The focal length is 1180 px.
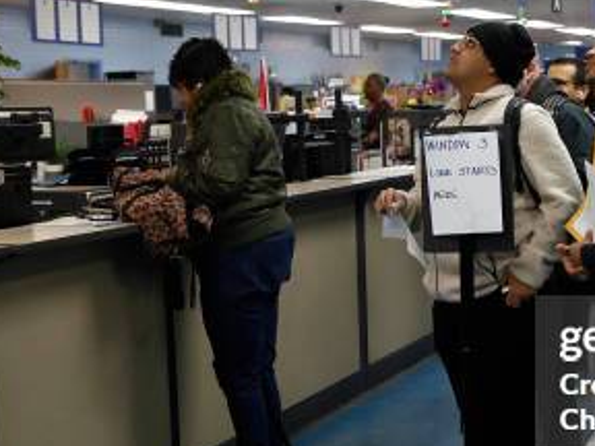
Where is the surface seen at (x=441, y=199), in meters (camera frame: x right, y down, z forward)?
(0.35, -0.06, 2.88)

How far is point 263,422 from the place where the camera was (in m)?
3.98

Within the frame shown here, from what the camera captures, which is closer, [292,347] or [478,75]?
[478,75]

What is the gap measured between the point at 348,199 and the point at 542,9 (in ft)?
52.7

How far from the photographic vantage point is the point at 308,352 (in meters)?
5.07

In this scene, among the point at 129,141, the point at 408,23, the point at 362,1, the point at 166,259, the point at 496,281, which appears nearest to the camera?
the point at 496,281

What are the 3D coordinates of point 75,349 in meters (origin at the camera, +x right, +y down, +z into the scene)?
(-0.68, 0.39, 3.72)

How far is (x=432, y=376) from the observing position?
583 centimetres

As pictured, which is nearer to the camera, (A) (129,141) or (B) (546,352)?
(B) (546,352)

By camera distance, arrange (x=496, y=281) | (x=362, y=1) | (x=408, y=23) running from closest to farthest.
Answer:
(x=496, y=281)
(x=362, y=1)
(x=408, y=23)

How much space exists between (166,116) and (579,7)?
1330 centimetres

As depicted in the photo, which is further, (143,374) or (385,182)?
(385,182)

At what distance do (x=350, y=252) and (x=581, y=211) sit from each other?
8.31 feet

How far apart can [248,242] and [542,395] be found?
1.12 metres

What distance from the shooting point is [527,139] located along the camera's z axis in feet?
9.97

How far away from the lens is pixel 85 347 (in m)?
3.77

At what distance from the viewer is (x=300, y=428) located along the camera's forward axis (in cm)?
500

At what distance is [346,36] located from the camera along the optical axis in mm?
22951

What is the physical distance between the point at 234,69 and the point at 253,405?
112 centimetres

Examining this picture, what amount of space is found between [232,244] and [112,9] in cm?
1604

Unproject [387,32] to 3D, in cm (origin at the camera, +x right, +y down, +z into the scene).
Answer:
(199, -422, 2596)

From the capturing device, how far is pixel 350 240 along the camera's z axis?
5438 mm

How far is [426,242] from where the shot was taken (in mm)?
2958
